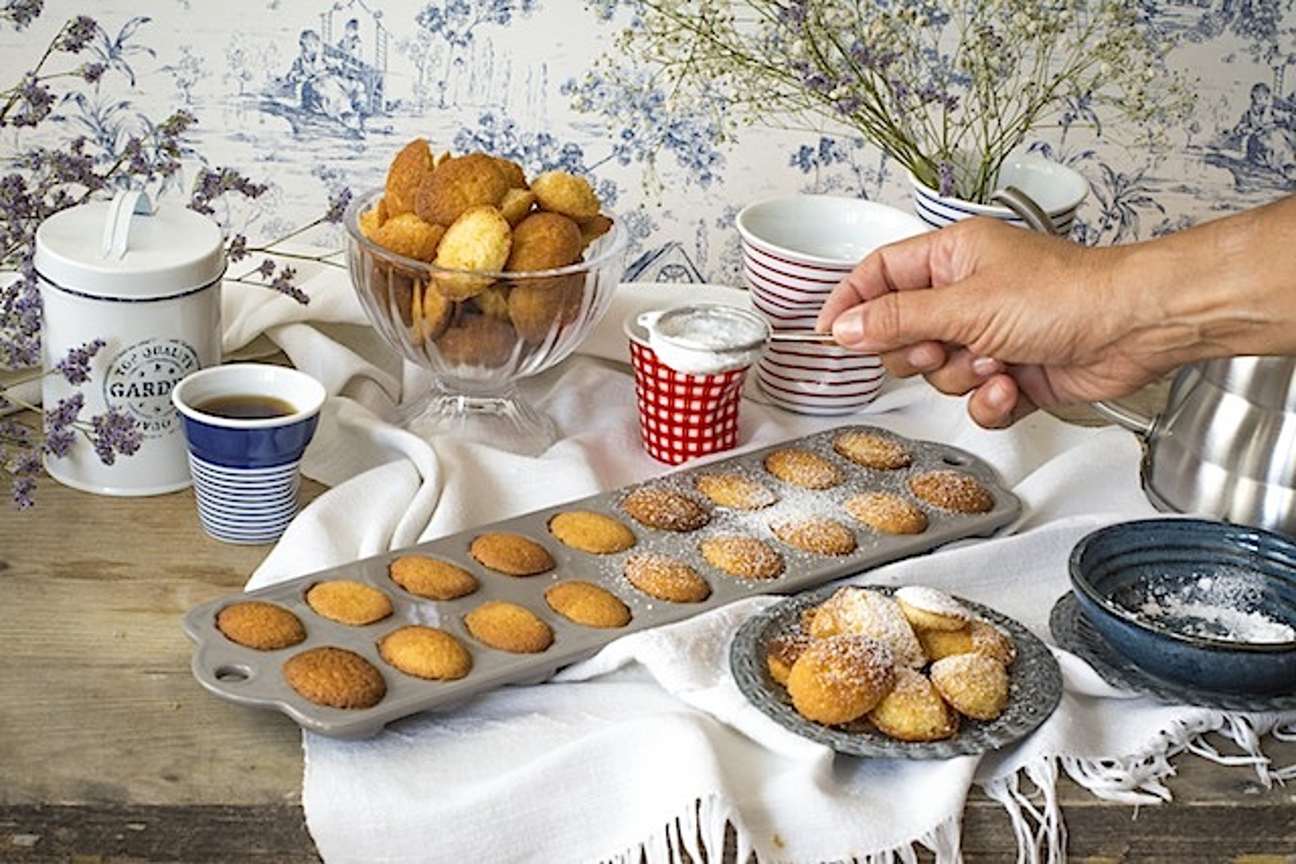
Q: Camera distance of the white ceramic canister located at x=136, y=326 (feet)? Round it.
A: 5 ft.
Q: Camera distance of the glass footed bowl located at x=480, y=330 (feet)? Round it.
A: 5 ft.
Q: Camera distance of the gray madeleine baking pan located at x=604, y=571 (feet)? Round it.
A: 4 ft.
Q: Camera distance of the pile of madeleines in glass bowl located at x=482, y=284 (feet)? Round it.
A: 5 ft.
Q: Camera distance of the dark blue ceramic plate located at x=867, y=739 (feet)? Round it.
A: 4 ft.
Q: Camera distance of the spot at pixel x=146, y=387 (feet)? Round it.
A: 5 ft.
